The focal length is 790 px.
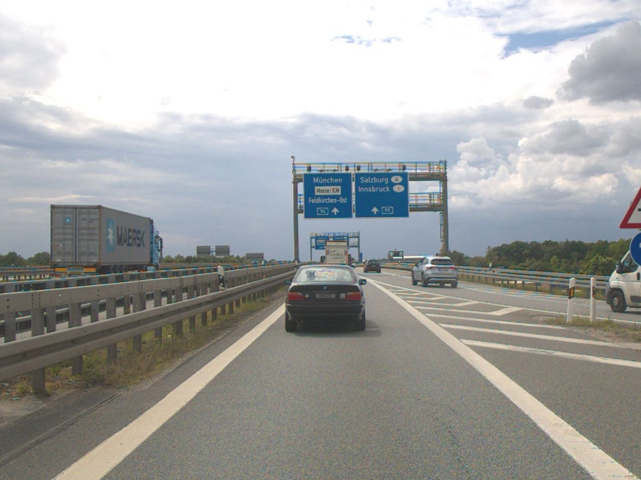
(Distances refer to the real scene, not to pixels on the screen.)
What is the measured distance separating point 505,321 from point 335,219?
5776cm

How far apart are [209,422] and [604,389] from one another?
15.1ft

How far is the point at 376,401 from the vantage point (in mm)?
8634

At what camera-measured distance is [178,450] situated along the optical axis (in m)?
6.53

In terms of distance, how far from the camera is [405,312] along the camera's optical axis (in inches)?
873

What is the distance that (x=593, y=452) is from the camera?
20.5 feet

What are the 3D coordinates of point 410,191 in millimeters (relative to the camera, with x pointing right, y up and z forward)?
(8718, 4464, 76164)

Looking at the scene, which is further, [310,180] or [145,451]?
[310,180]

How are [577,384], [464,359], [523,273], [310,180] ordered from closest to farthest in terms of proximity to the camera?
[577,384], [464,359], [523,273], [310,180]

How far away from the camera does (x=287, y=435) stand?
6.99 metres

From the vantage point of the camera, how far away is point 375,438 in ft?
22.6

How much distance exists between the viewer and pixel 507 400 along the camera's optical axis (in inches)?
335

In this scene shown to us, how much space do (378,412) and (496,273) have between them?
40814mm

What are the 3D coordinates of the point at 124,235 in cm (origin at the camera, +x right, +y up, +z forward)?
(-1095, 24, 4516)

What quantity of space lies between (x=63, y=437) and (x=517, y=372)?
19.7 ft

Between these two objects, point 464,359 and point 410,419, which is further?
point 464,359

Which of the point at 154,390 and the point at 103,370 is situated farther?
the point at 103,370

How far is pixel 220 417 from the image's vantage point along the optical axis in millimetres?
7764

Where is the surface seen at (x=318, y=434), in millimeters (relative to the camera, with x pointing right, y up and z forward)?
(-13, -1640, 6979)

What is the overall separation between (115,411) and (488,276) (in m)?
43.0

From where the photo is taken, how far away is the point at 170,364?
11669mm

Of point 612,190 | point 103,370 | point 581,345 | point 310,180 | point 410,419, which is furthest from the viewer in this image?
point 310,180

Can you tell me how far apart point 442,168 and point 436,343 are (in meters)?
65.0
